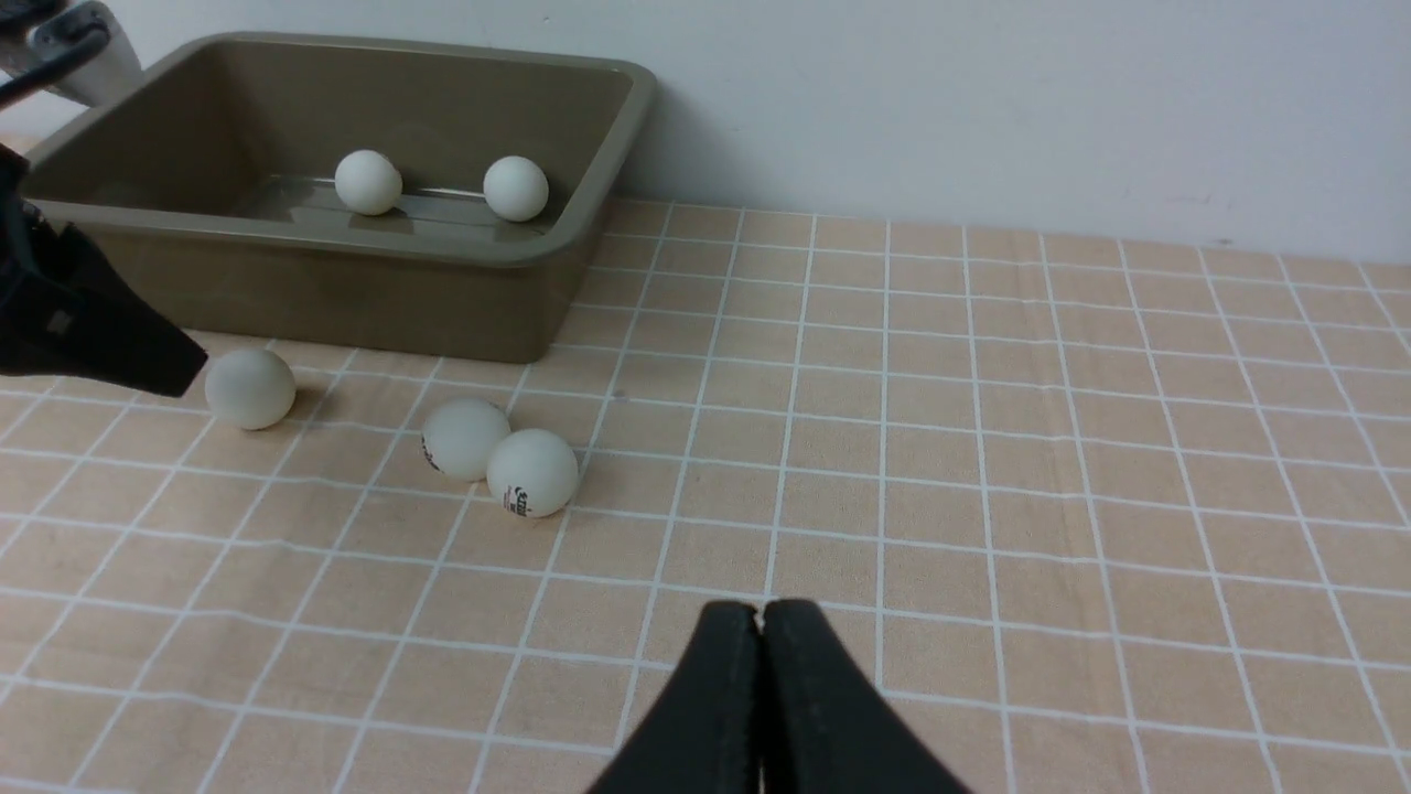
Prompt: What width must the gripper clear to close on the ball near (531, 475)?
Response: Roughly 3.9 cm

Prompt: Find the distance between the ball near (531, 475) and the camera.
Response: Roughly 43.7 cm

